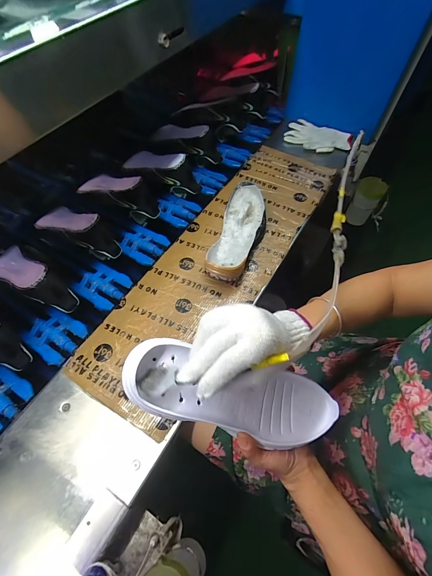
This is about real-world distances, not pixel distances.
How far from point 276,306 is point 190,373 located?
0.643 m

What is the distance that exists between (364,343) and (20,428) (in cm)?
62.1

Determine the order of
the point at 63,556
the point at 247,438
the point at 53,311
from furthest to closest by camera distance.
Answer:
the point at 53,311, the point at 63,556, the point at 247,438

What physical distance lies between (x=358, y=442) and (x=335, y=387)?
0.311 ft

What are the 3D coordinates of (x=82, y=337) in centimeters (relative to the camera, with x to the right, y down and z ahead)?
(-27.2, 10.1, 56.7)

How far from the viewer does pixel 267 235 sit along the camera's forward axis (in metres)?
0.648

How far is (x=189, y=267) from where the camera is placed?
604 mm

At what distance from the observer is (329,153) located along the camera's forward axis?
0.795 meters

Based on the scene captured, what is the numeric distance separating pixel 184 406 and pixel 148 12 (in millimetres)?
841

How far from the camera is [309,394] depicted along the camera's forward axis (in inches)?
15.02

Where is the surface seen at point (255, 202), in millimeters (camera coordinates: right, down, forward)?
(92, -200, 650)

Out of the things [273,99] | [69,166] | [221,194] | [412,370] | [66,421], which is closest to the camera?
[412,370]

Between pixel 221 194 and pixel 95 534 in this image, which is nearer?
pixel 95 534

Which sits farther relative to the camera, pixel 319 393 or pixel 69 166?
pixel 69 166

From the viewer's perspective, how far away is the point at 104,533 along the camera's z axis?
381 mm

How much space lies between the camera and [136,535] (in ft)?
1.388

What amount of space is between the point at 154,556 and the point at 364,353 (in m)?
0.469

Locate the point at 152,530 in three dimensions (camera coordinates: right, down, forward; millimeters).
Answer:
(-96, 371, 423)

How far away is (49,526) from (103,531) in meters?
0.080

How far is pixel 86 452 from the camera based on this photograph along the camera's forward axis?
436 millimetres

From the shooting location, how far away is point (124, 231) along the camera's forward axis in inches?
27.70

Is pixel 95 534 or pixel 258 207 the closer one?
pixel 95 534

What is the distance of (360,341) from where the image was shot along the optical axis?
54.2 centimetres
